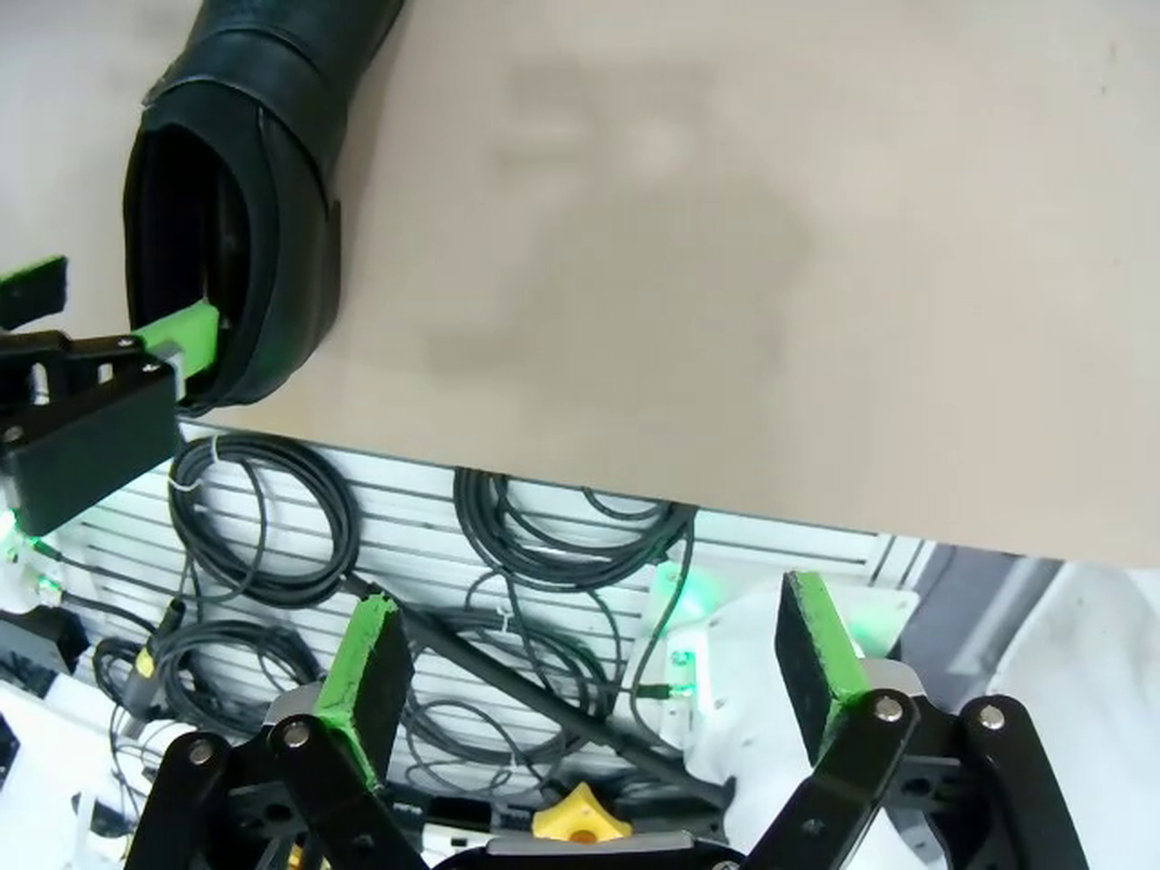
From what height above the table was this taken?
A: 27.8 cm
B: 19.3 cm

A

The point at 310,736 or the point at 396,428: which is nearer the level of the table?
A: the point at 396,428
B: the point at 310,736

A

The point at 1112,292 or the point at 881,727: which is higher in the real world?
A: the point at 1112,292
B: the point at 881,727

B

